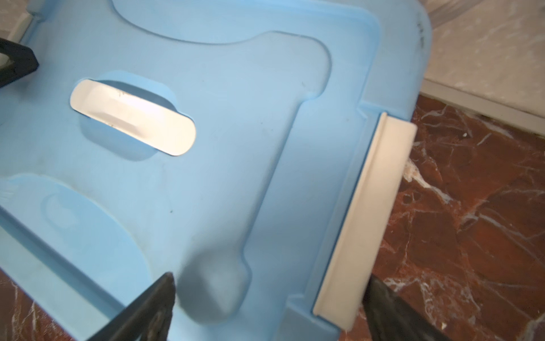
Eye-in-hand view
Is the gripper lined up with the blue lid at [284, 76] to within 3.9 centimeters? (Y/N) N
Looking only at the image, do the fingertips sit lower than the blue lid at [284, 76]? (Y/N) Y
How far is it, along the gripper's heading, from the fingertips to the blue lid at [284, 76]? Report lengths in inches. 2.4 inches
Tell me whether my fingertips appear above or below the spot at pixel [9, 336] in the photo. above
